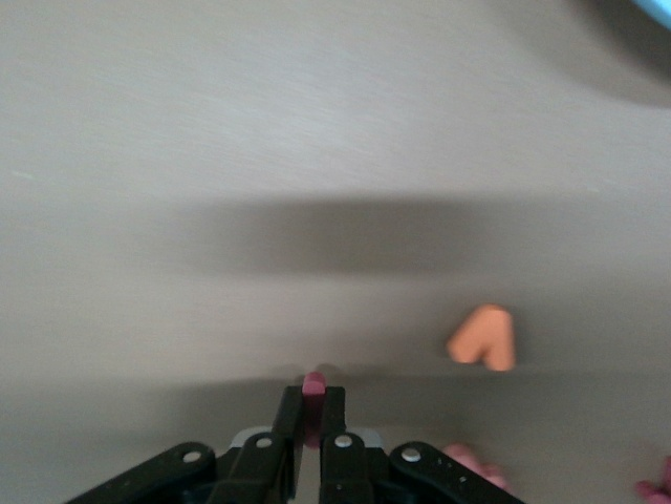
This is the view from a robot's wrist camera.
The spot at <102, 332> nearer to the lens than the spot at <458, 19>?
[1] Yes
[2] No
2
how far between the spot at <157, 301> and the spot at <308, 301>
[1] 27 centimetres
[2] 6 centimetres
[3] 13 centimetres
2
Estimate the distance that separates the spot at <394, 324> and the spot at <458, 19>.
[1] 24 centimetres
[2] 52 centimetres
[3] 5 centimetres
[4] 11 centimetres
4
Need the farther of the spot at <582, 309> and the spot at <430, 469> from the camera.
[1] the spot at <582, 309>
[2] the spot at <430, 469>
1
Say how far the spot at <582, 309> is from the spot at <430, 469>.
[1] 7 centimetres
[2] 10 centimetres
2
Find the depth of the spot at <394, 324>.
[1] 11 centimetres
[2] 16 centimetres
2
